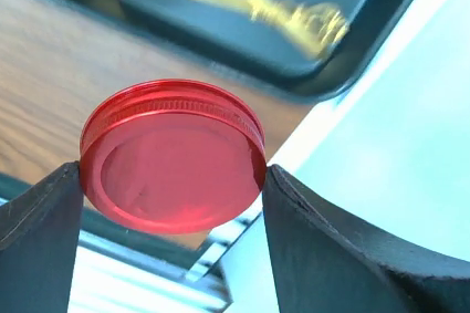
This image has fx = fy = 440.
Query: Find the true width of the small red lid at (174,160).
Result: 5.9 cm
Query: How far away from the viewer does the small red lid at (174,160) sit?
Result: 14.0 cm
